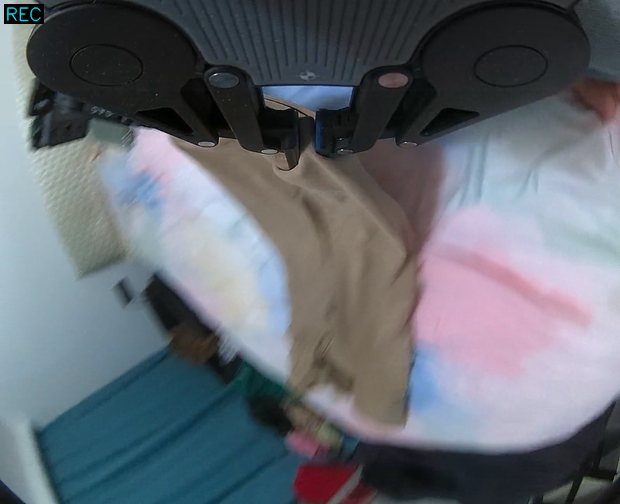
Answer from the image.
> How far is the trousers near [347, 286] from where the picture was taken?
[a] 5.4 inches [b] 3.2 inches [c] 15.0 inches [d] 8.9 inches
[c]
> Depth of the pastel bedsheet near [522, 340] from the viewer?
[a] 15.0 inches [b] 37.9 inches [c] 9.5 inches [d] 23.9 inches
[c]
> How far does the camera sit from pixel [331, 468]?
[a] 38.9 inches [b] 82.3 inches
[a]
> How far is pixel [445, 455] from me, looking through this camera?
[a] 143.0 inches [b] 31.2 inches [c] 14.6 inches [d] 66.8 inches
[c]
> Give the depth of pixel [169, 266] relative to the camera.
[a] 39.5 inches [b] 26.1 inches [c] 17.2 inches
[a]
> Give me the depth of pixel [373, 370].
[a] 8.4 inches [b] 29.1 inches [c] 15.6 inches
[c]
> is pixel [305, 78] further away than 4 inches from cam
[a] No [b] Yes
[a]
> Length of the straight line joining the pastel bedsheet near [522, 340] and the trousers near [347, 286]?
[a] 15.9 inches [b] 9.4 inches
[b]
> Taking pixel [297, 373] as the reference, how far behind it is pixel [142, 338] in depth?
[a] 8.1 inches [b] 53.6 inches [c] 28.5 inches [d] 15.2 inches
[b]
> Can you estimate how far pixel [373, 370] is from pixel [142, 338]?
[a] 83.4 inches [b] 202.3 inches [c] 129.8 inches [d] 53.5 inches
[a]
